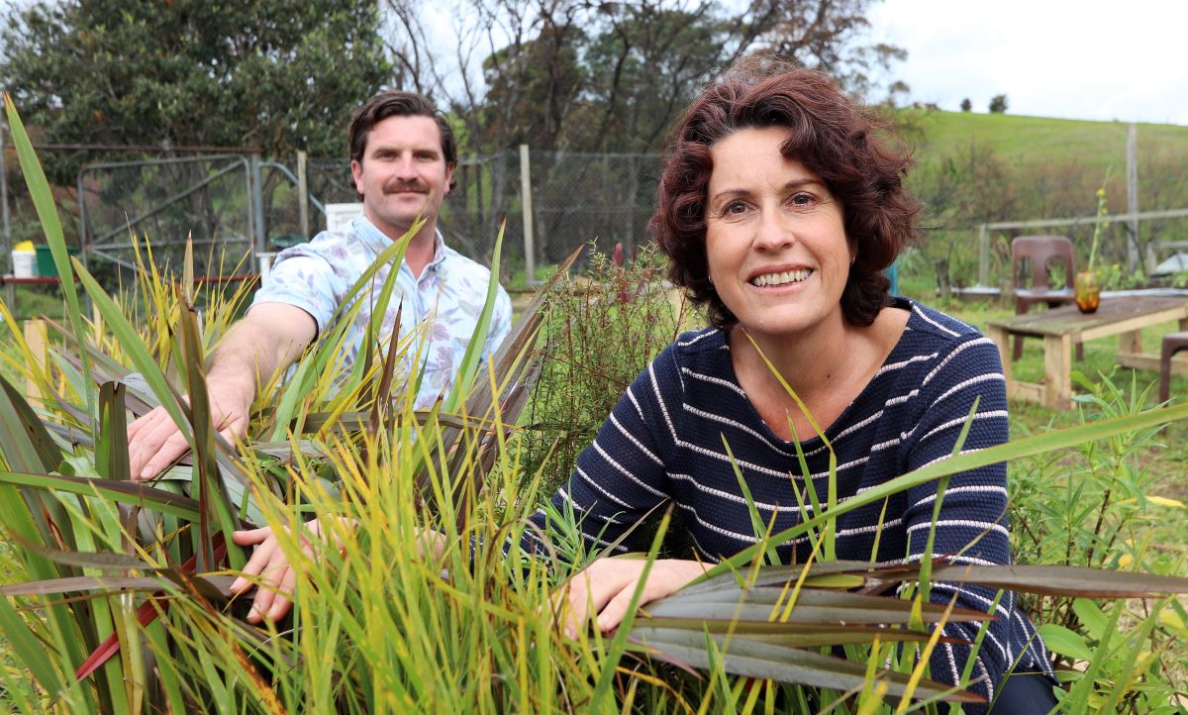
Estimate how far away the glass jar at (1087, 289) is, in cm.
622.3
